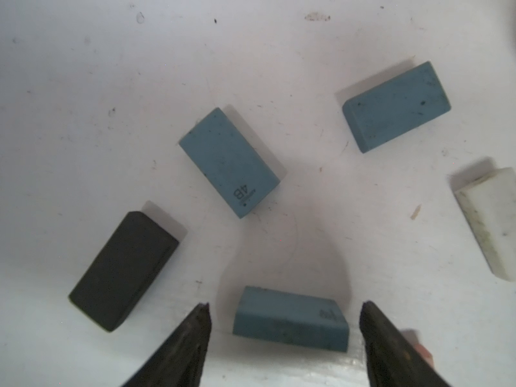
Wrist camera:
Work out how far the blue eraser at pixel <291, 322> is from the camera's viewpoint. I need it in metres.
0.085 metres.
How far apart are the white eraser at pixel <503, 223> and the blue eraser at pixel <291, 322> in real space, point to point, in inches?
4.1 inches.
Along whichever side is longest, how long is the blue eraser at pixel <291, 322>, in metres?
0.044 metres.
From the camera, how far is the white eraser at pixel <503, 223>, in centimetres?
9.9 centimetres.
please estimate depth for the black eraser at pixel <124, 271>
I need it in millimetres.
98 millimetres.
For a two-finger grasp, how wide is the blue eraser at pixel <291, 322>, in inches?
0.9 inches.
